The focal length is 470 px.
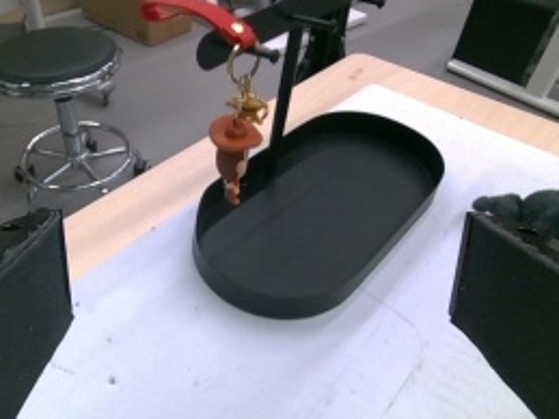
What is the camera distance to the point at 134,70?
1.941 meters

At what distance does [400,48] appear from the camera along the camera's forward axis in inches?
93.20

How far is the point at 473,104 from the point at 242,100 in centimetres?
48.1

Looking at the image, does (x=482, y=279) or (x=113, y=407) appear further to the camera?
(x=113, y=407)

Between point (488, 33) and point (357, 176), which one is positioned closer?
point (357, 176)

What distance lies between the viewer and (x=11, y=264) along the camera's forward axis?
6.9cm

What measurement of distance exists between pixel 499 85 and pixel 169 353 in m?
2.138

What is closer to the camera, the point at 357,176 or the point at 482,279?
the point at 482,279

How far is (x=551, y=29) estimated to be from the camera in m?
1.958

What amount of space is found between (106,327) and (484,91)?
2130mm

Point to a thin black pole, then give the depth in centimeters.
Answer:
(283,93), 41.9 centimeters

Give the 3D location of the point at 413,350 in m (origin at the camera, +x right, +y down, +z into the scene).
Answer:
(0.098, 0.105, 0.365)

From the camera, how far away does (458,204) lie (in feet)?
1.631

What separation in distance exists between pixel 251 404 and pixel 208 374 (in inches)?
1.42

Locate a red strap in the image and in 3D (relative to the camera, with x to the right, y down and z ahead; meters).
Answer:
(203, 11), at (-0.049, -0.126, 0.294)

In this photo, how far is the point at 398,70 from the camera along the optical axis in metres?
0.756

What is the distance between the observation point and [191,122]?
66.94 inches

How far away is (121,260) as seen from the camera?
1.266 feet

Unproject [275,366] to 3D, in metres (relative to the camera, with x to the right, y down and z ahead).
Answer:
(-0.004, 0.113, 0.339)
